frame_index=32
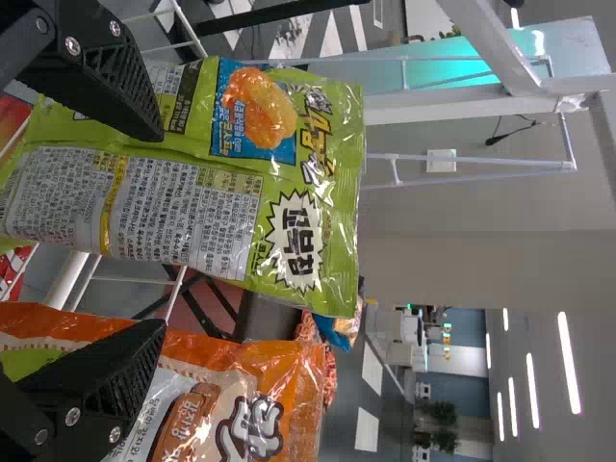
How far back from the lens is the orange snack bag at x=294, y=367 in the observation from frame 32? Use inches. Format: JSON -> {"value_in": 7.2}
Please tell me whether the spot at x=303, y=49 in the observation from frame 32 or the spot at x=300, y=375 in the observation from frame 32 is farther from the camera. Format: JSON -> {"value": "spot at x=303, y=49 in the observation from frame 32"}
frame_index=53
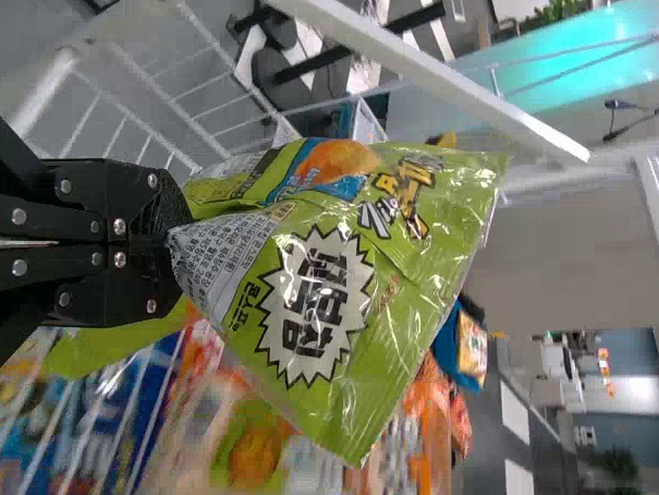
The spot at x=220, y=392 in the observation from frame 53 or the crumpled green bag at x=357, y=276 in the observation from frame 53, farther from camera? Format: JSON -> {"value": "spot at x=220, y=392 in the observation from frame 53"}
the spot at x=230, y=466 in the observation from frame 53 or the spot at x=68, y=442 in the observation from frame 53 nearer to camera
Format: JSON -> {"value": "spot at x=230, y=466 in the observation from frame 53"}
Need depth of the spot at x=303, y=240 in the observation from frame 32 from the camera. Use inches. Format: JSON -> {"value_in": 8.2}
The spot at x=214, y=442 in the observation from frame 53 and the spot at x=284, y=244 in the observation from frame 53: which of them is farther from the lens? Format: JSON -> {"value": "spot at x=214, y=442 in the observation from frame 53"}
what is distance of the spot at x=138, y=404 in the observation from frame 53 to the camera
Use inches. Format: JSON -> {"value_in": 13.9}
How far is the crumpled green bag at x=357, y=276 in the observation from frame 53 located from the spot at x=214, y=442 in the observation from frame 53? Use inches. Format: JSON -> {"value_in": 8.3}
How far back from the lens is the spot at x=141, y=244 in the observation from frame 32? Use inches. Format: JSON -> {"value_in": 7.5}
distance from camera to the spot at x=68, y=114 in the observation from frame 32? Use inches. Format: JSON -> {"value_in": 8.3}
